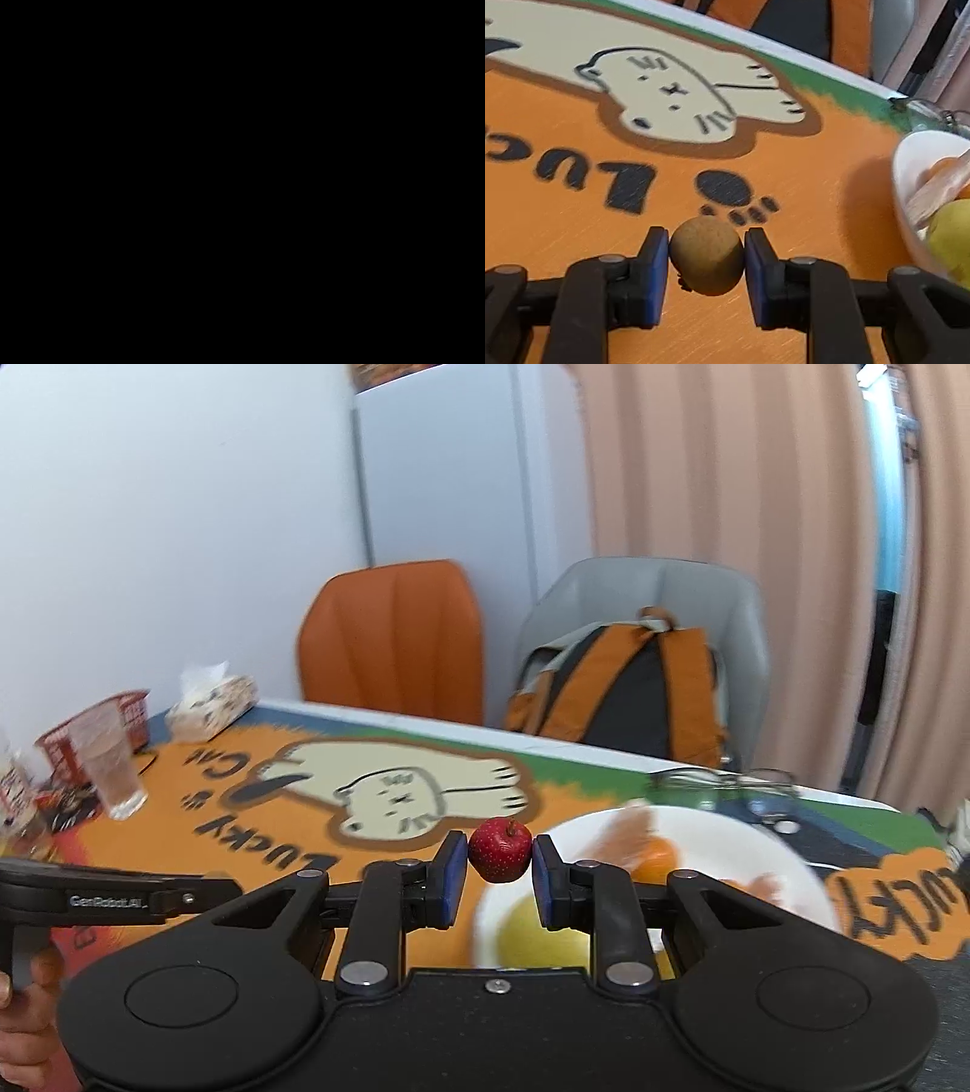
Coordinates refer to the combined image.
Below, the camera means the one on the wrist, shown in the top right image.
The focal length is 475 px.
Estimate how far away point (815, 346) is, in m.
0.07
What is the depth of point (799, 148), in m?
0.35
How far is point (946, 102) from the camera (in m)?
1.64
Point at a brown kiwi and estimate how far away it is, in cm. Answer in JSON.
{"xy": [707, 254], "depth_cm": 13.6}
